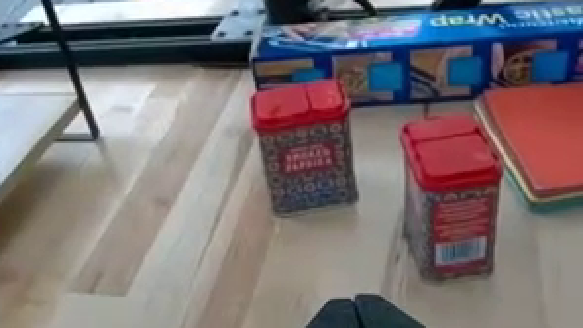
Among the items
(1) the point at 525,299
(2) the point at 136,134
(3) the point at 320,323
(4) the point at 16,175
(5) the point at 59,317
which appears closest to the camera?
(3) the point at 320,323

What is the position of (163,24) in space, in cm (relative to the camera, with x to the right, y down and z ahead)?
(-14.7, -15.9, 74.5)

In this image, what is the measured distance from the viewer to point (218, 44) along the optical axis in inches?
26.45

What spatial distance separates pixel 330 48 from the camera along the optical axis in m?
0.55

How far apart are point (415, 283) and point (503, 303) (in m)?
0.05

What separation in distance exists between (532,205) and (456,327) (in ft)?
0.40

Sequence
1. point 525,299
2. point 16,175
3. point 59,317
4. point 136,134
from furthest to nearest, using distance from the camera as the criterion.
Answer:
point 136,134 → point 16,175 → point 59,317 → point 525,299

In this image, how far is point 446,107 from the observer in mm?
559

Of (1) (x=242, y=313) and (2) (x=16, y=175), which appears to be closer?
(1) (x=242, y=313)

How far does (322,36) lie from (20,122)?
271 millimetres

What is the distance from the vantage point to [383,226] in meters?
0.45

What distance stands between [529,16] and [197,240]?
0.34m

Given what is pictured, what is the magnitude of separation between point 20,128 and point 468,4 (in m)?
0.41

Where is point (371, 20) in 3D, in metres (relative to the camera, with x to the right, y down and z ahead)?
(0.071, -0.127, 0.579)

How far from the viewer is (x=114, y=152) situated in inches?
22.57

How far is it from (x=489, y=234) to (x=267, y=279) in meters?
0.14

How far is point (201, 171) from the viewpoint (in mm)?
529

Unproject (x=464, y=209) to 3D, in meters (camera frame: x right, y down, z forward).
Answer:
(0.098, 0.026, 0.362)

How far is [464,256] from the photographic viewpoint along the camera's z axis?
382 mm

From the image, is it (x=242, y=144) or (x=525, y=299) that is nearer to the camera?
(x=525, y=299)

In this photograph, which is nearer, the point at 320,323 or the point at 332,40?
the point at 320,323

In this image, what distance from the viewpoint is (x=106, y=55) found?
28.44 inches

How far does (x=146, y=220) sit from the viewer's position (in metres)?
0.49
